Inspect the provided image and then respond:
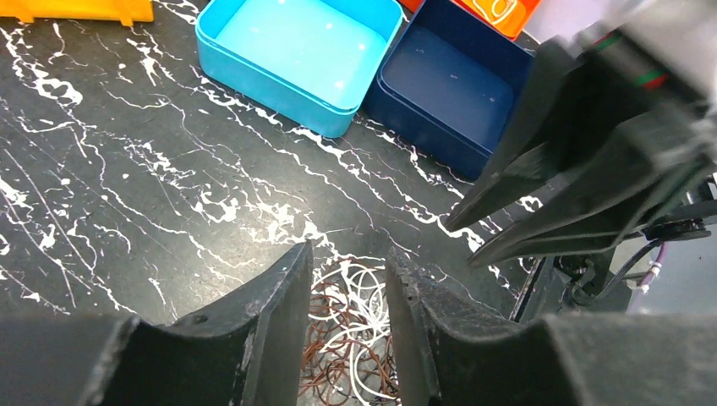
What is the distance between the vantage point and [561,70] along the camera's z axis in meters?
0.16

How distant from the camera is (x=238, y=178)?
378mm

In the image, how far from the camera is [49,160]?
1.092 feet

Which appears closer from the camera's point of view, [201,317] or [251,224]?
[201,317]

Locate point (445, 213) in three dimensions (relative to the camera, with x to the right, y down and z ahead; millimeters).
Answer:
(111, 8, 436)

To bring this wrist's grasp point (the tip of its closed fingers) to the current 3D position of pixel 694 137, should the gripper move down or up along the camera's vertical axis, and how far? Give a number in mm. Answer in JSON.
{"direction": "up", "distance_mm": 42}

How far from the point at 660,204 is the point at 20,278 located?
0.44m

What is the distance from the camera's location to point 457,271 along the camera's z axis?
0.42 metres

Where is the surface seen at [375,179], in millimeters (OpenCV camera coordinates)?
(28, -31, 424)

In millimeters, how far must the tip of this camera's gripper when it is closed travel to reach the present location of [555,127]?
126

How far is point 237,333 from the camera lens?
0.192ft

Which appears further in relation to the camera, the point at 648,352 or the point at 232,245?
the point at 232,245

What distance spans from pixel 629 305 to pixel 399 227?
33.0 cm

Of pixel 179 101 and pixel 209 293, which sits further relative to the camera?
pixel 179 101

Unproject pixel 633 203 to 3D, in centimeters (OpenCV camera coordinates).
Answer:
(12.6, -0.1, 16.2)

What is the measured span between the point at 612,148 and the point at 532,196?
14.46 inches

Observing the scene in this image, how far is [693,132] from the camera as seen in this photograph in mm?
126

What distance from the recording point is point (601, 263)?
0.47 metres

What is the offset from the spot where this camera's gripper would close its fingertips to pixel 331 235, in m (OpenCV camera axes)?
(-0.019, 0.013, 0.238)

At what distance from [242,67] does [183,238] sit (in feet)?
0.59

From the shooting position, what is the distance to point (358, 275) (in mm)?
383

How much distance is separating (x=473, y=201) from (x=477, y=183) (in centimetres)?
1.1

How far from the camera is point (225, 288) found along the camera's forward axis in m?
0.34

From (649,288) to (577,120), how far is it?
17.70 inches

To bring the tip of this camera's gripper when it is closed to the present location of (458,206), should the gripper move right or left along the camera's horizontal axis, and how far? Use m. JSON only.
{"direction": "right", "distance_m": 0.069}

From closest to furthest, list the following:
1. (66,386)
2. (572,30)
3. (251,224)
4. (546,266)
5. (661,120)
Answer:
1. (66,386)
2. (661,120)
3. (251,224)
4. (546,266)
5. (572,30)

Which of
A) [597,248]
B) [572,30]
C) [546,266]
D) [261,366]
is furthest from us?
[572,30]
